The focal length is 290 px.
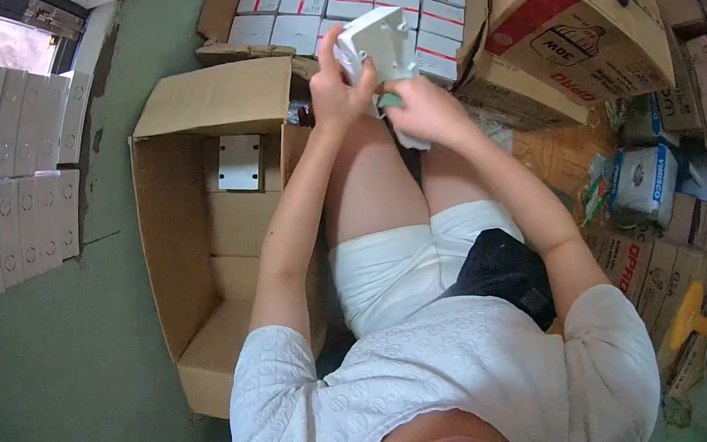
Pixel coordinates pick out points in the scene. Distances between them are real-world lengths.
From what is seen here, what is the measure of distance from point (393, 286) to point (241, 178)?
1.465 feet

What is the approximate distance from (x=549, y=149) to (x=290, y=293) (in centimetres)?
116.9

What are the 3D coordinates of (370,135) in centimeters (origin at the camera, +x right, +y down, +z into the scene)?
(2.9, -14.0, 45.9)

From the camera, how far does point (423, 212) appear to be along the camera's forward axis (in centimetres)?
51.8

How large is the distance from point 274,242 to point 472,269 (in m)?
0.274

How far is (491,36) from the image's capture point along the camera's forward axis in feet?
1.613

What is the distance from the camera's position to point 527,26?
1.412ft

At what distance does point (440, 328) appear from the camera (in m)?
0.257

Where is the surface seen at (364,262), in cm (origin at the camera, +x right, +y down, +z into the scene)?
(1.7, 6.8, 46.9)

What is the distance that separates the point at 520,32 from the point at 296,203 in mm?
599

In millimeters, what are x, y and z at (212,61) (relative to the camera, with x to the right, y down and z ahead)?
(-297, -341, 493)

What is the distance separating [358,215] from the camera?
0.469 m

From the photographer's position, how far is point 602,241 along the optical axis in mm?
1060

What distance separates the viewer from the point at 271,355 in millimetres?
255

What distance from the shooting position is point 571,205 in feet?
3.423

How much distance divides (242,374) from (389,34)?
1.568 feet

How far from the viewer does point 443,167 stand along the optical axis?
1.674 ft

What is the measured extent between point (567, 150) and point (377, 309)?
114.7 centimetres
